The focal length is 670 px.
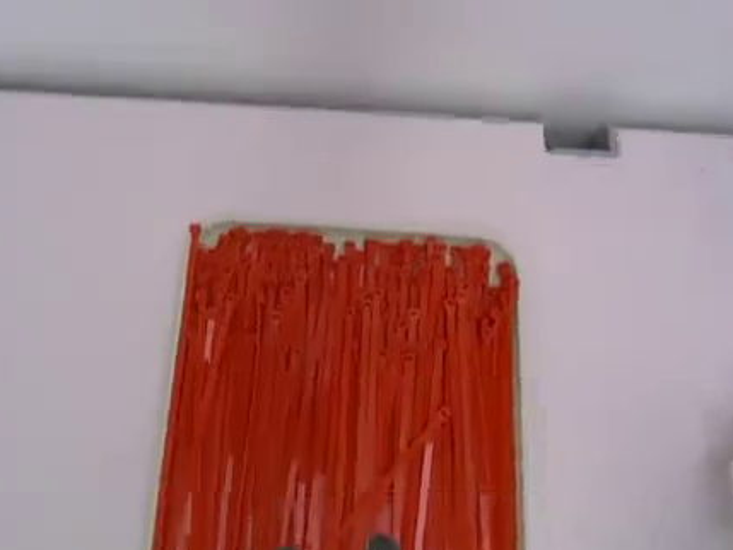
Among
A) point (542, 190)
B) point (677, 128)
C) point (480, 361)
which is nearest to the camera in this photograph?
point (480, 361)

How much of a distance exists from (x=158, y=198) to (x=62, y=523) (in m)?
0.264

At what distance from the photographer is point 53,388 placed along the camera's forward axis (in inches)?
19.00

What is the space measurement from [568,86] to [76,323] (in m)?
0.457

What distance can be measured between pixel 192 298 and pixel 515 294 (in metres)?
0.252

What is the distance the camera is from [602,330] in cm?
54.2

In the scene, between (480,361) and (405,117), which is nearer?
(480,361)

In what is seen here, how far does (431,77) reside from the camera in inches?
23.43

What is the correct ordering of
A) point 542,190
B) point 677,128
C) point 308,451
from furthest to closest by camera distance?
1. point 677,128
2. point 542,190
3. point 308,451

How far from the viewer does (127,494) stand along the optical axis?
1.500 ft

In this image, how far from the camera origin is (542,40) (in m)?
0.554

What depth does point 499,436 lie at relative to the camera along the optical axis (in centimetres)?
49.1

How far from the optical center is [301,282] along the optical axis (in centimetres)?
52.1

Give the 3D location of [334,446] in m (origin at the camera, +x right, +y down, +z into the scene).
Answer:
(-0.024, 0.125, 0.478)

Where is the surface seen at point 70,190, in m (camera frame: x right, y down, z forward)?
(-0.245, -0.070, 0.548)

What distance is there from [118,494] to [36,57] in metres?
0.380

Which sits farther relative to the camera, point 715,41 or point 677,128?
point 677,128

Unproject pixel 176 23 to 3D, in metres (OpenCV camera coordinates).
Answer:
(-0.152, -0.201, 0.543)

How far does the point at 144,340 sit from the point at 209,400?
0.073 meters

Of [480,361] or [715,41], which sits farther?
[715,41]

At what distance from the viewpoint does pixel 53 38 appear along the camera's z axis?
557 mm

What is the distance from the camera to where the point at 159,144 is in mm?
573

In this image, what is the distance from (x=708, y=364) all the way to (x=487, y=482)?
0.687 feet
